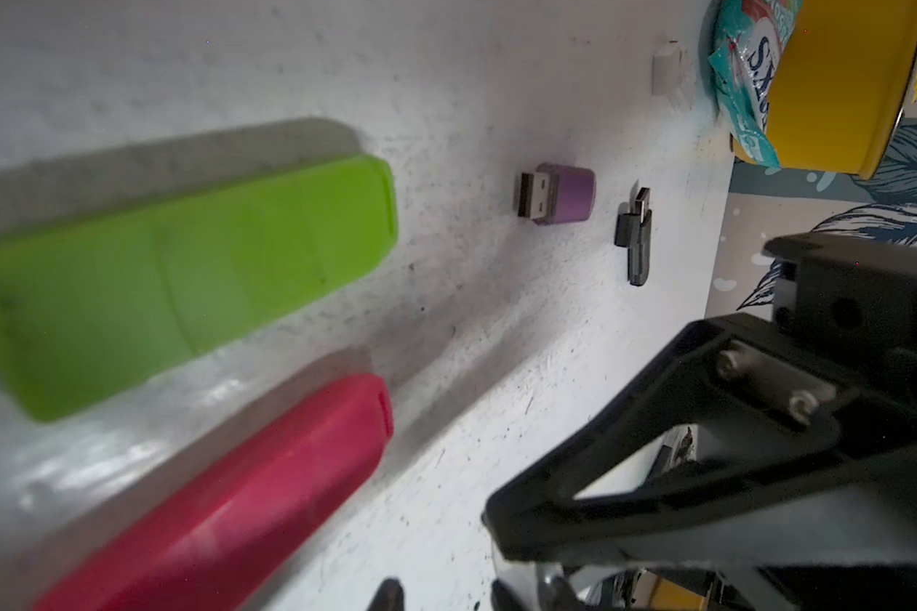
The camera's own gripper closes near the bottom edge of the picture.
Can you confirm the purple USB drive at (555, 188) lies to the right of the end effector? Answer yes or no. yes
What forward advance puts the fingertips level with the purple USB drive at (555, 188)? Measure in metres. Roughly 0.085 m.
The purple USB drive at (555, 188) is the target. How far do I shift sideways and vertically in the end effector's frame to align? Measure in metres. Right: 0.025 m, then up: 0.055 m.
